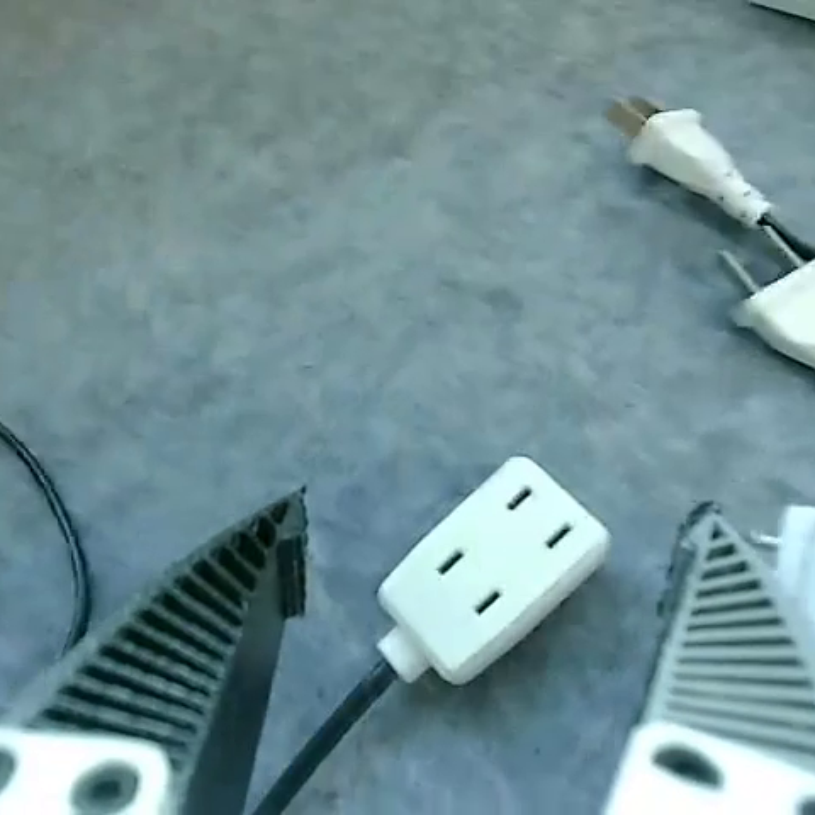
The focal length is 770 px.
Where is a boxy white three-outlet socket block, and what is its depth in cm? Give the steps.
Pixel: (494, 574)
Edge pixels: (443, 518), (539, 621)
Apparent size = √((539 - 443)² + (621 - 518)²) = 141 px
Actual size ≈ 2.9 cm
Distance = focal length × actual size / apparent size = 770 × 2.9 / 141 = 15.8 cm
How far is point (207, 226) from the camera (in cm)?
23.7
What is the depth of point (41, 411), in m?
0.229
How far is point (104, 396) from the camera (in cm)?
22.5
